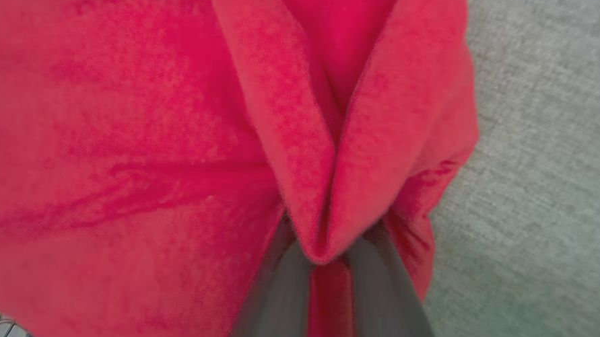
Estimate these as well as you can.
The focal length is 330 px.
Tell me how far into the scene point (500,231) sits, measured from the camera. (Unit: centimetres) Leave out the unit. 8.3
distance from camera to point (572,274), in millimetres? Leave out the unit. 77
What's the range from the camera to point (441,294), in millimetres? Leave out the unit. 91
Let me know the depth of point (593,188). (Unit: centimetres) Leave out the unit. 7.2
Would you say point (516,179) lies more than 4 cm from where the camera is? Yes.
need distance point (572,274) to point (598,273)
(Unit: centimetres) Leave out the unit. 0.6
